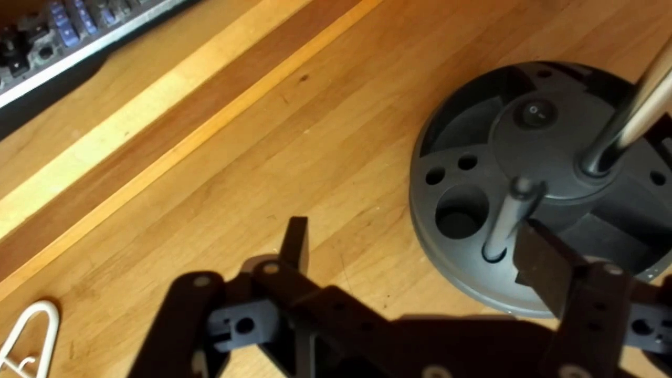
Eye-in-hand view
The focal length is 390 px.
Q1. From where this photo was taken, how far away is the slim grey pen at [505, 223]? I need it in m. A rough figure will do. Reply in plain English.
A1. The z-distance from the camera to the slim grey pen at [505, 223] is 0.19 m.

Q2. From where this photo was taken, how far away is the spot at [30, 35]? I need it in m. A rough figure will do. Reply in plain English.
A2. The z-distance from the camera to the spot at [30, 35] is 0.19 m.

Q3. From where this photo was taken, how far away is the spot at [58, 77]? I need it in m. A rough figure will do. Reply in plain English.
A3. The z-distance from the camera to the spot at [58, 77] is 0.19 m.

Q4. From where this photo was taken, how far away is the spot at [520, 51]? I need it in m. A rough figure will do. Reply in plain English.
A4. The z-distance from the camera to the spot at [520, 51] is 0.33 m.

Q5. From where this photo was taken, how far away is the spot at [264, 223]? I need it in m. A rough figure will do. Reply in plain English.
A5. The z-distance from the camera to the spot at [264, 223] is 0.33 m.

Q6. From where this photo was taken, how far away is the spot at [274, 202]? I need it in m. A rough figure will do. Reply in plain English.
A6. The z-distance from the camera to the spot at [274, 202] is 0.34 m.

